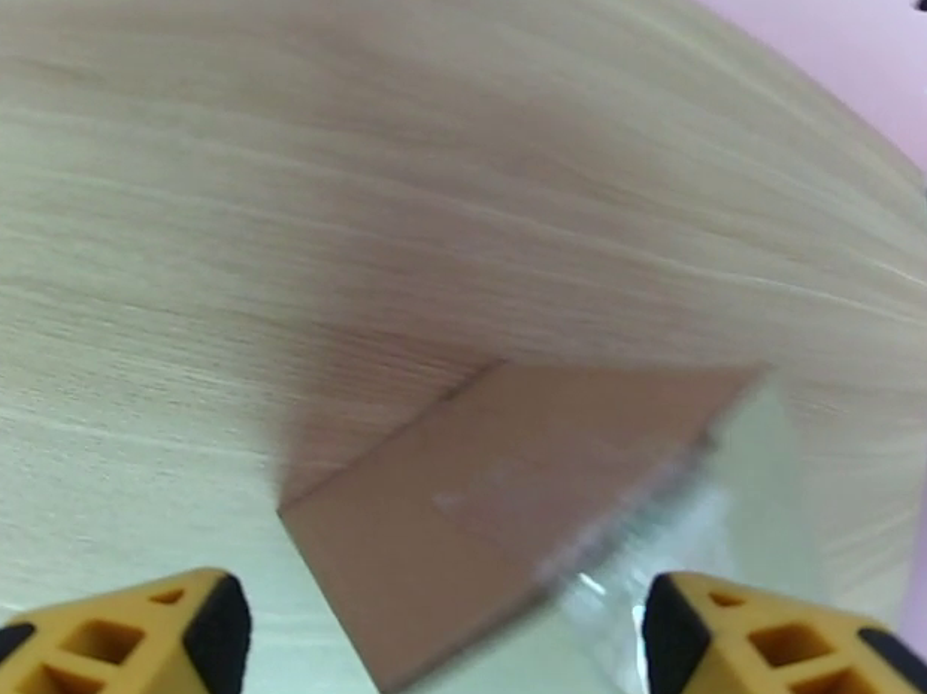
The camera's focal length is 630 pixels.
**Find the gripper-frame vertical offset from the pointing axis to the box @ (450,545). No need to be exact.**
down: 2 in

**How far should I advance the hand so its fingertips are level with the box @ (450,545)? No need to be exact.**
2 in

